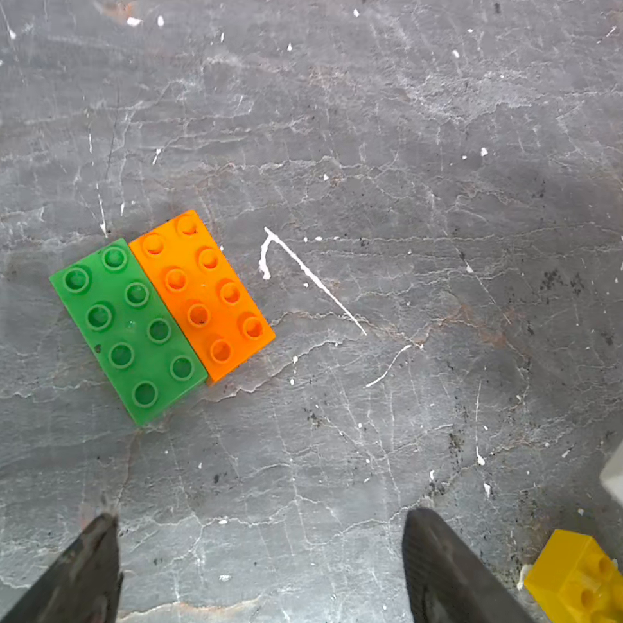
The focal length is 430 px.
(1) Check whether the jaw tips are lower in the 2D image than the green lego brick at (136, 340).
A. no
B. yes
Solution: B
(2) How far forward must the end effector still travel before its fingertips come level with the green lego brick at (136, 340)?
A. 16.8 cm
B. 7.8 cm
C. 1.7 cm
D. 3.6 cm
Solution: B
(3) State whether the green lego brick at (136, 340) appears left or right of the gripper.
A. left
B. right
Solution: A
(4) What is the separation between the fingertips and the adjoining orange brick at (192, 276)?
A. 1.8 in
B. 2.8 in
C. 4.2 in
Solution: C
